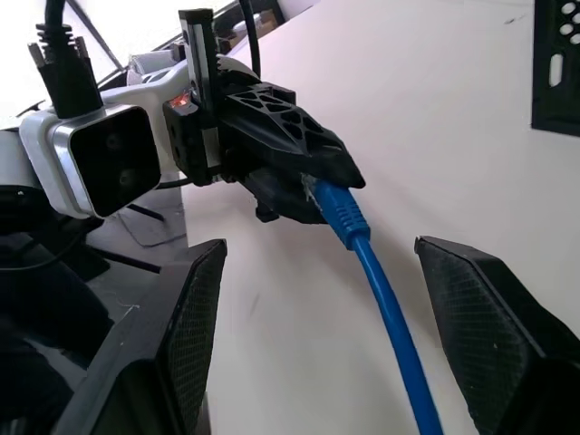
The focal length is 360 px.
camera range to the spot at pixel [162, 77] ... 17.6cm
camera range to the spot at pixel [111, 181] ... 15.6cm
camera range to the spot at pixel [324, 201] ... 11.9cm
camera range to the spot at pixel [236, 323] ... 23.2cm
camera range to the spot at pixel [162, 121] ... 17.5cm
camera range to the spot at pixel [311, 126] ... 13.1cm
